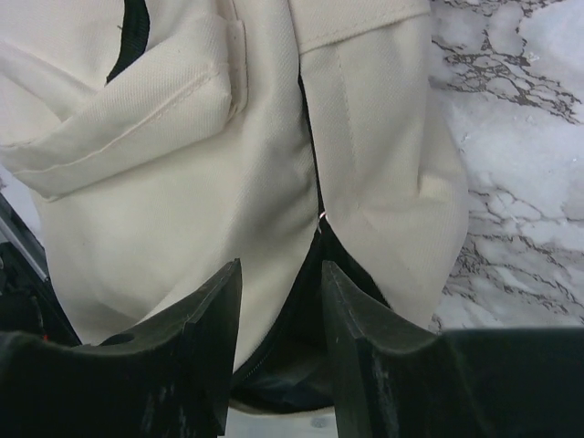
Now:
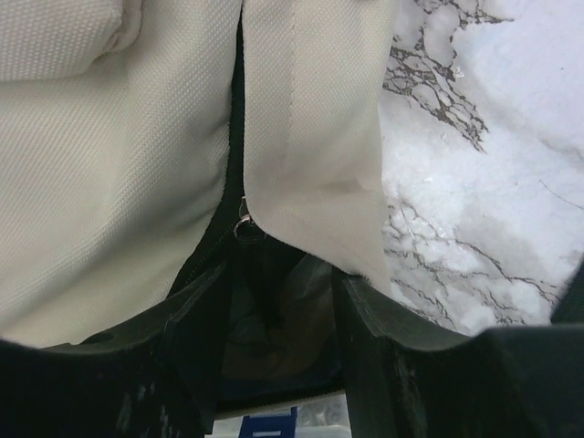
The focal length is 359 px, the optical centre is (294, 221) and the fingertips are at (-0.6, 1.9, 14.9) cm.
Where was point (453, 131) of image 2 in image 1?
[538, 112]
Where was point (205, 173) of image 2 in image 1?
[297, 185]
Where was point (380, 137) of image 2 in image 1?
[461, 134]
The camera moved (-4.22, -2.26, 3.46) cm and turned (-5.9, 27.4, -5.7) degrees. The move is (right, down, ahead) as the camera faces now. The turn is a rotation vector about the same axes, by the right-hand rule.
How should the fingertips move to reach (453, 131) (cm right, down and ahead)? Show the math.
In image 1: (538, 112)
Lens distortion: small
Corrected for the turn = (538, 112) rotated by (5.9, -27.4, 5.7) degrees = (350, 107)
Parallax in x = 350 − 453 = -103 px
Pixels from centre = 350 − 294 = 56 px
Depth = (focal length × move right − pixels from centre × move ahead) ÷ parallax = (359 × (-4.22) − 56 × 3.46) ÷ (-103) = (-1514.98 − 193.76) ÷ (-103) = -1708.74 ÷ (-103) = 16.6 cm
Right of the camera = (x − centre x) × depth ÷ focal length = (453 − 294) × 16.6 ÷ 359 = 7.4 cm
Down from the camera = (y − centre y) × depth ÷ focal length = (131 − 221) × 16.6 ÷ 359 = -4.2 cm
Offset = (right, down, depth) − fingertips = (7.4, -4.2, 16.6) − (-0.6, 1.9, 14.9) = (8.0, -6.1, 1.7) cm
Between the fingers? no
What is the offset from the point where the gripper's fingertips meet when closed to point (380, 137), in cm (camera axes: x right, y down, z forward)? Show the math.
In image 1: (461, 134)
Lens distortion: small
Corrected for the turn = (461, 134) rotated by (5.9, -27.4, 5.7) degrees = (289, 112)
Parallax in x = 289 − 380 = -91 px
Pixels from centre = 289 − 294 = -5 px
Depth = (focal length × move right − pixels from centre × move ahead) ÷ parallax = (359 × (-4.22) − (-5) × 3.46) ÷ (-91) = (-1514.98 − (-17.3)) ÷ (-91) = -1497.68 ÷ (-91) = 16.5 cm
Right of the camera = (x − centre x) × depth ÷ focal length = (380 − 294) × 16.5 ÷ 359 = 4.0 cm
Down from the camera = (y − centre y) × depth ÷ focal length = (137 − 221) × 16.5 ÷ 359 = -3.9 cm
Offset = (right, down, depth) − fingertips = (4.0, -3.9, 16.5) − (-0.6, 1.9, 14.9) = (4.6, -5.8, 1.6) cm
Between the fingers? no
